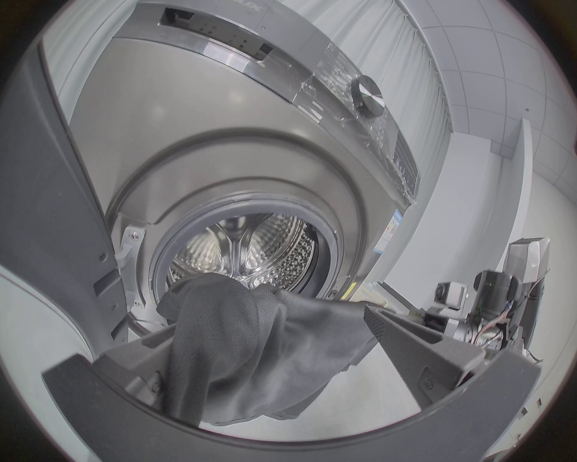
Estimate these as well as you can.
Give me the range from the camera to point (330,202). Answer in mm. Around 233 mm.
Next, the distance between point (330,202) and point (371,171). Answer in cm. Around 9.0 cm.
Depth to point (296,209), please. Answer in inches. Around 7.9 in.
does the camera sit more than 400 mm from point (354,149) No.
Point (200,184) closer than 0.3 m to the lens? Yes.
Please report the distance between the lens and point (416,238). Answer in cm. Around 191.8 cm.
